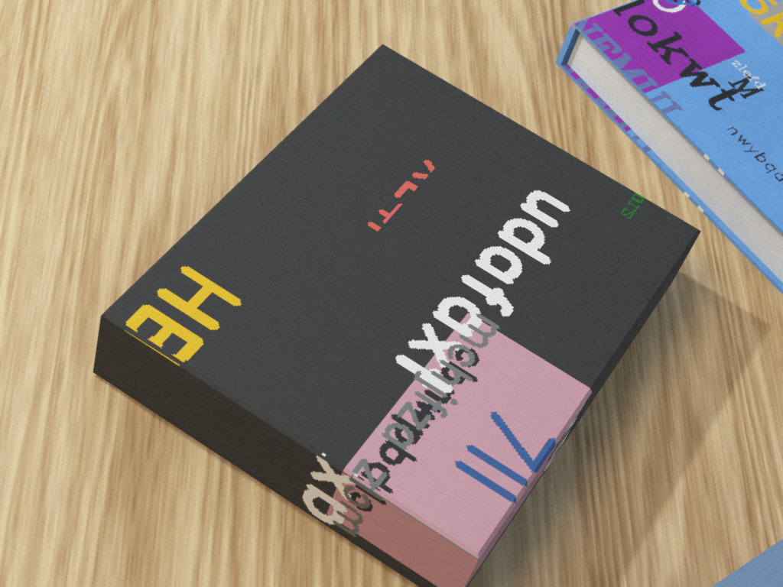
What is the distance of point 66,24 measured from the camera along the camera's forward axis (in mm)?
413

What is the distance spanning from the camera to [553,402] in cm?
34.3

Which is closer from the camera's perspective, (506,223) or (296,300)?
(296,300)

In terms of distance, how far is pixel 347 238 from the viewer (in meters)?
0.359

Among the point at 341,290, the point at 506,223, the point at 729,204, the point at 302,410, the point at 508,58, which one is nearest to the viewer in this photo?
the point at 302,410

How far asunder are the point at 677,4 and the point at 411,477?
0.191 meters

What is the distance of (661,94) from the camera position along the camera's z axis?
0.425 m

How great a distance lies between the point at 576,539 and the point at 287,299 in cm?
8.2

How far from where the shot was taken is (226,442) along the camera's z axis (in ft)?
1.103

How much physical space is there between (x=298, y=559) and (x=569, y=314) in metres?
0.083

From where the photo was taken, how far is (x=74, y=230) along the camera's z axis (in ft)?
1.218

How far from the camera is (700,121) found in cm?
42.2

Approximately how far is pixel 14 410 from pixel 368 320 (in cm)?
7.7

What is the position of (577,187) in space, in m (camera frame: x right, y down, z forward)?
(0.045, -0.025, 0.386)

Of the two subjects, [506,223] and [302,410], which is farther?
[506,223]

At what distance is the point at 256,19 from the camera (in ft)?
1.414

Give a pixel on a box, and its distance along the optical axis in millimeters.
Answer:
(397, 316), 348 millimeters

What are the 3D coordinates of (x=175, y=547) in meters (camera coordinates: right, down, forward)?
(-0.044, 0.052, 0.325)
